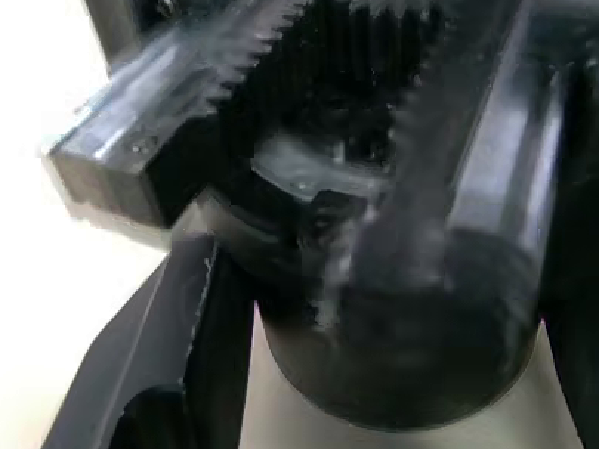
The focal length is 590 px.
The camera depth at point 589,359 is 70 millimetres.
The camera depth at point 469,426 is 88 millimetres.
The camera depth at point 167,79 is 54 millimetres.
The camera depth at point 323,115 is 67 millimetres.
The camera depth at point 300,48 is 61 millimetres.
The camera depth at point 164,6 is 60 millimetres.
The straight-line distance between point 323,115 and point 164,6 is 21 millimetres.
